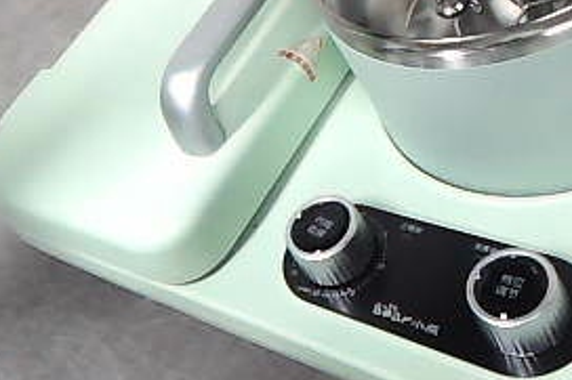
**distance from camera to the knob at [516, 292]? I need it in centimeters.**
~34.1 centimeters

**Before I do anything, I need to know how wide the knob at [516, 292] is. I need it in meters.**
~0.032 meters

